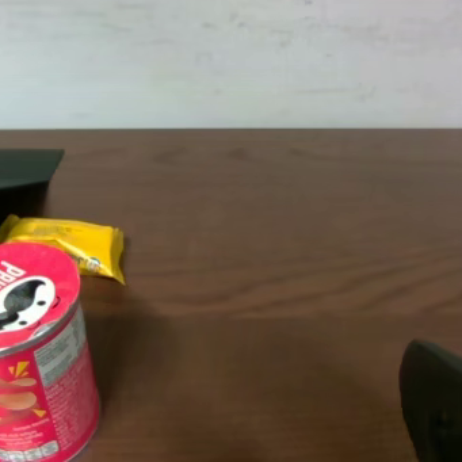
1. If the right side of the image is trimmed away right up to the gripper, is the yellow biscuit packet seen at (91, 243) removed?
no
2. The yellow biscuit packet seen at (91, 243) would linger in the frame longest under a pan in which direction, left or right?
left
